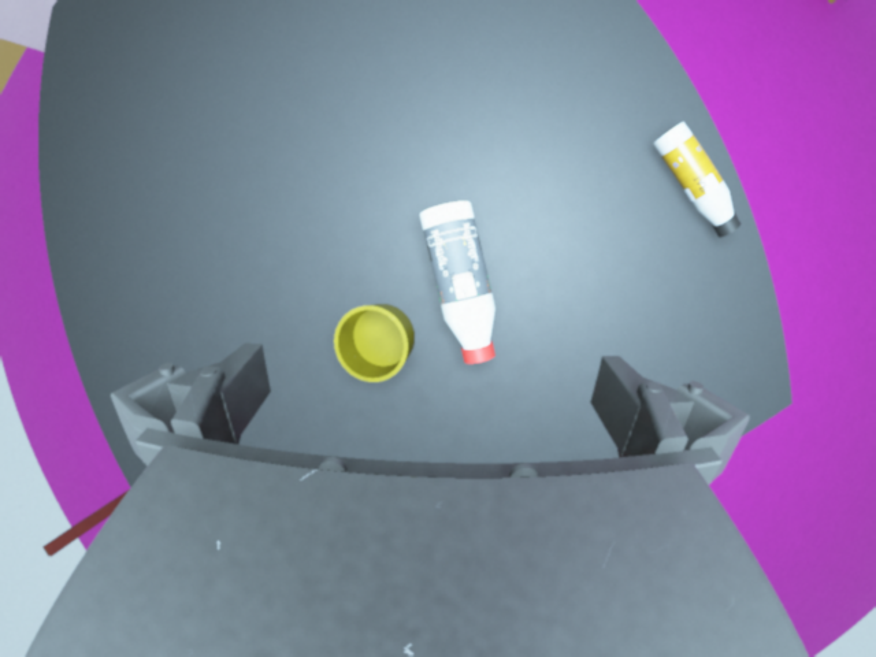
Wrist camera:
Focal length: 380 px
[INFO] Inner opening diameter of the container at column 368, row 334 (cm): 7
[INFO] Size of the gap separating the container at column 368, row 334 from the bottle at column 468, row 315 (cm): 4
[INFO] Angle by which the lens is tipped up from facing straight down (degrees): 12
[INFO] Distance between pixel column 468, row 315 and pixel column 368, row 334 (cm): 12
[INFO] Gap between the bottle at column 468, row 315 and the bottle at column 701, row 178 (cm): 20
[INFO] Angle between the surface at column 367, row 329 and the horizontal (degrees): 0
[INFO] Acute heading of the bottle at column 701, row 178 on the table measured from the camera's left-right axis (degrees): 53
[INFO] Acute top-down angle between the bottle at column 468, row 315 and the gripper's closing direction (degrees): 74
